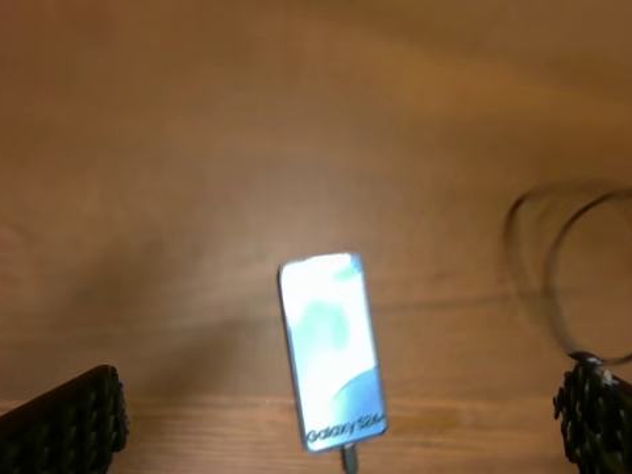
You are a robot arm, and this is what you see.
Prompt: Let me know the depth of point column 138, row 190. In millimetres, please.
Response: 355 mm

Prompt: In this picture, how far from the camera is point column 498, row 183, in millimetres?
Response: 452 mm

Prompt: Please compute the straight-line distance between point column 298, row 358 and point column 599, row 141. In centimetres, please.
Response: 44.2 cm

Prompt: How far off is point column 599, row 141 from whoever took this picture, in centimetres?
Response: 50.2 cm

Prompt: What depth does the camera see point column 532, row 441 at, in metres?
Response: 0.415 m

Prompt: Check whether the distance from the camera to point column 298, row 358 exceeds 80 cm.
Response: no

